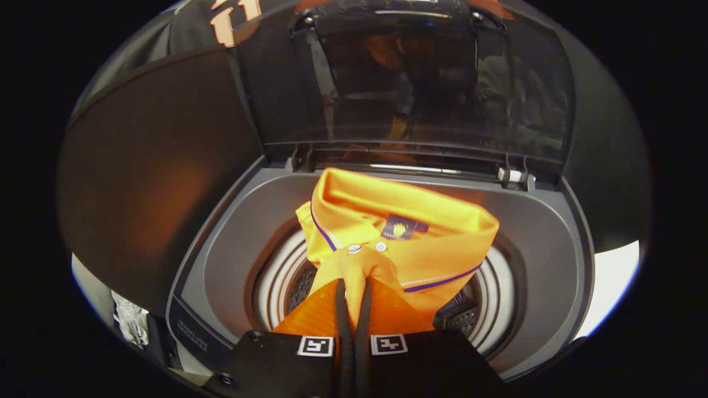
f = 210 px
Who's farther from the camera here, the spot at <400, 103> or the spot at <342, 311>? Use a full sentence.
As for the spot at <400, 103> and the spot at <342, 311>, the farther away is the spot at <400, 103>.
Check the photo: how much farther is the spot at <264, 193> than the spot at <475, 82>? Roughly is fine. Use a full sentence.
Relative to the spot at <475, 82>, the spot at <264, 193> is further back by 3 in.
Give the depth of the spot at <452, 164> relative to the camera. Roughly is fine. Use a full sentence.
In this image, the depth of the spot at <452, 164> is roughly 7 in.
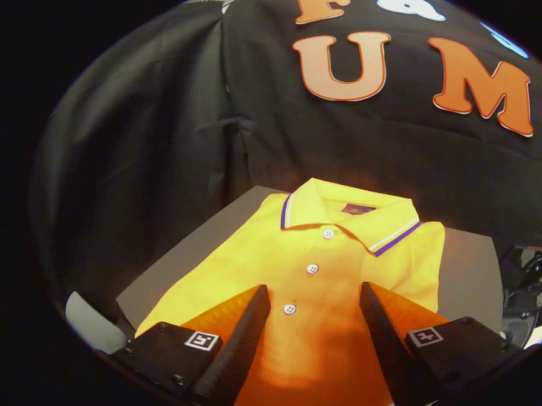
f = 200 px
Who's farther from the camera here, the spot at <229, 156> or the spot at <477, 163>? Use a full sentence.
As for the spot at <229, 156> and the spot at <477, 163>, the farther away is the spot at <229, 156>.
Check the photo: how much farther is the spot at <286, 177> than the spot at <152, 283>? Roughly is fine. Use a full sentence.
Relative to the spot at <152, 283>, the spot at <286, 177> is further back by 30 in.
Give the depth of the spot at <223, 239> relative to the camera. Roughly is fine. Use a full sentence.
In this image, the depth of the spot at <223, 239> is roughly 9 in.
